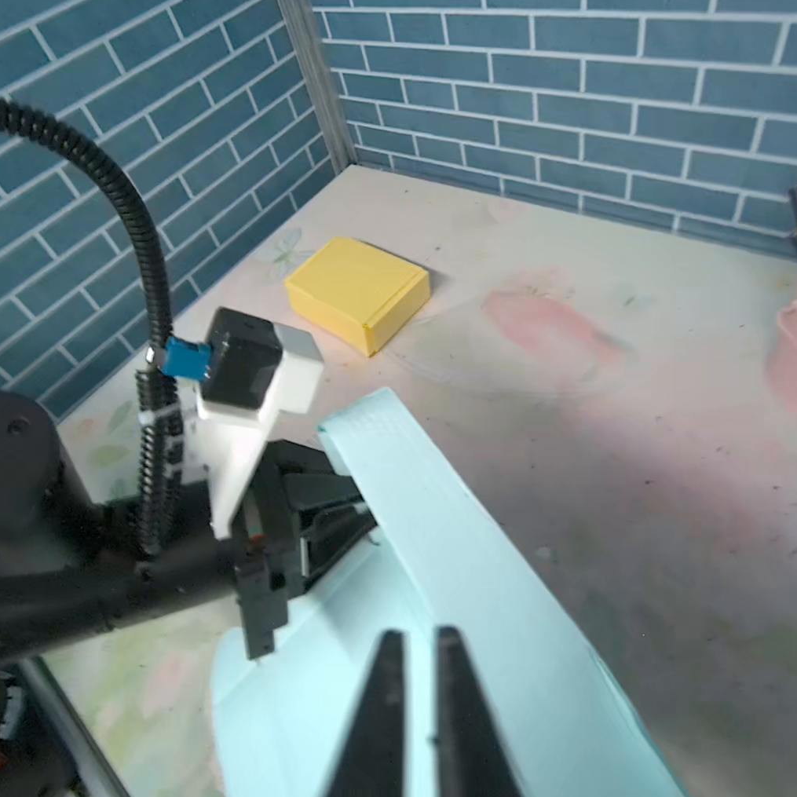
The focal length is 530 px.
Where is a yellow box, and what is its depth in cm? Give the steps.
Position in the image: (355, 289)
Opposite edges: (331, 332), (380, 250)
Span in pixels = √((380 - 331)² + (332 - 250)²) = 96 px
True span ≈ 11.2 cm
Distance from the camera = focal length · true span / span in pixels = 530 · 11.2 / 96 = 61.8 cm
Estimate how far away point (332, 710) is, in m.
0.285
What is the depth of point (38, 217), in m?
0.623
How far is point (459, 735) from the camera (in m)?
0.069
